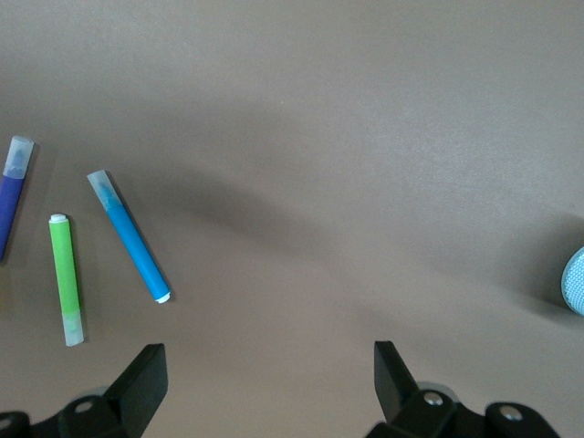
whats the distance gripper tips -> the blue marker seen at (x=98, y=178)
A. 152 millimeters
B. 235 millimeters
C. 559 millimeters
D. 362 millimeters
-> B
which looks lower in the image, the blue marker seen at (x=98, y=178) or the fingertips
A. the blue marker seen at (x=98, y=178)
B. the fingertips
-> B
